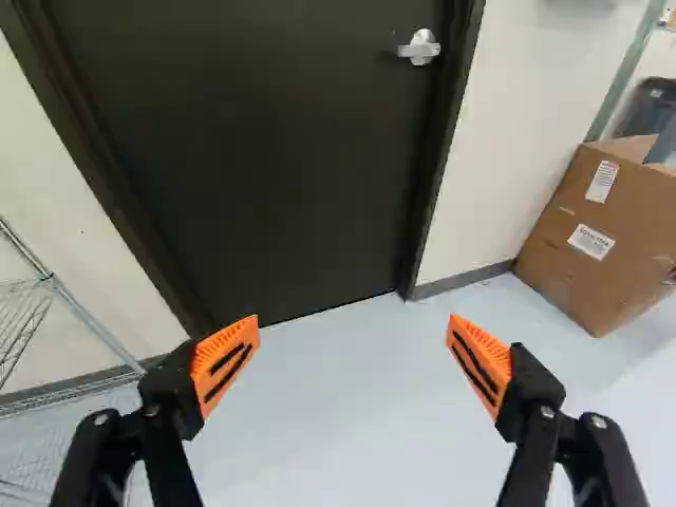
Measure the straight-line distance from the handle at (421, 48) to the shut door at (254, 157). About 53.3 cm.
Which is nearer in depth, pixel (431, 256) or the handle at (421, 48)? I'd say the handle at (421, 48).
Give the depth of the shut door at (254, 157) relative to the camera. 74.0 cm.
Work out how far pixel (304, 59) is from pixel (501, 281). Somewhere around 138.5 cm.
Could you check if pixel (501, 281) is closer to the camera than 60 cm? No
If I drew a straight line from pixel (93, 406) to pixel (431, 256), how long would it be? It comes to 146.0 cm.
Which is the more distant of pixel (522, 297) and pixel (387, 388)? That would be pixel (522, 297).
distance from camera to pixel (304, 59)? That's 62.6 cm.
